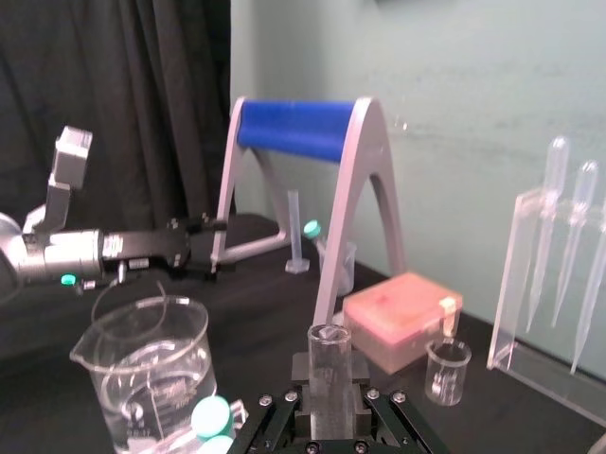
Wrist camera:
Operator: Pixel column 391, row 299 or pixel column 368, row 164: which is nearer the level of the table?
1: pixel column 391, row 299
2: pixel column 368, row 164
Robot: 1
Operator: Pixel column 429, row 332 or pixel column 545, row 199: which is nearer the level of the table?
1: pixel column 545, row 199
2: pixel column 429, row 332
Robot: 2
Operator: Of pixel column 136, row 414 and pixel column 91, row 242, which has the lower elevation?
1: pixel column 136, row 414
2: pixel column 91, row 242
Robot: 1
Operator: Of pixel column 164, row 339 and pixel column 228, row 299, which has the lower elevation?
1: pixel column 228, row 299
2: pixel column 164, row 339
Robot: 1
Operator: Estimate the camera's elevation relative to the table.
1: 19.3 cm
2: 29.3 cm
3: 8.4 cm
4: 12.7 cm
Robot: 2
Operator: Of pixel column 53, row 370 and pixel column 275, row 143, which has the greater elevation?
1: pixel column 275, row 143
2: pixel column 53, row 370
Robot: 1
